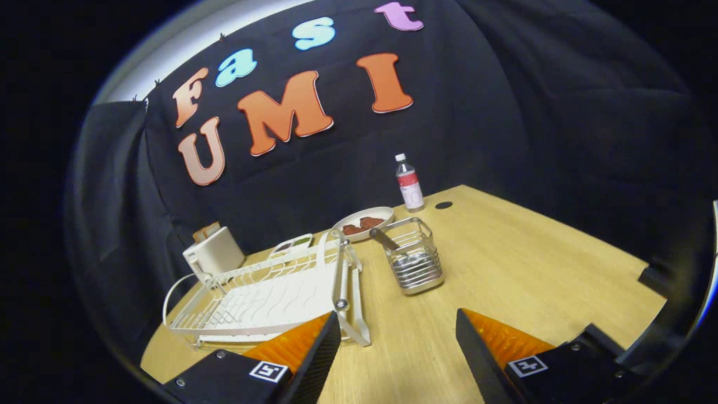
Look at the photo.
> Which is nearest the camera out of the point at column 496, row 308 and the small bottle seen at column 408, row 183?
The point at column 496, row 308.
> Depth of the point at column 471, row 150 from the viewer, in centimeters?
77.8 cm.
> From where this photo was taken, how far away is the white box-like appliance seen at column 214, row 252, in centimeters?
57.7 cm.
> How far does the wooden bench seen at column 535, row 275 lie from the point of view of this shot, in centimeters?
24.0 cm.
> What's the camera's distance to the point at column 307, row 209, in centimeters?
85.4 cm.
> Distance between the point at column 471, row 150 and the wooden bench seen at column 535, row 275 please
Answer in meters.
0.665 m.
